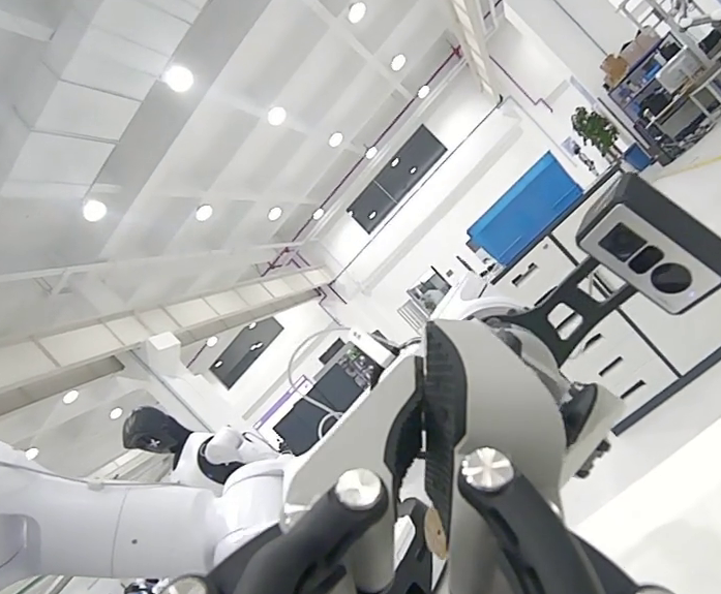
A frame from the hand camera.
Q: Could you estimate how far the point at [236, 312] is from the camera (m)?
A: About 6.847 meters from the camera.
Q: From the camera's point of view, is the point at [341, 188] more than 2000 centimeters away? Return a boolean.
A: False
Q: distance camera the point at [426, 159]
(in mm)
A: Approximately 6660 millimeters.
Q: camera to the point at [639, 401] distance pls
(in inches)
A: 78.0 inches from the camera.
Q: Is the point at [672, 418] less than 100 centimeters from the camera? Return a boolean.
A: False
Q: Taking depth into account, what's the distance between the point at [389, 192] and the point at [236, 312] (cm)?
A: Roughly 262.8 centimeters in a straight line.
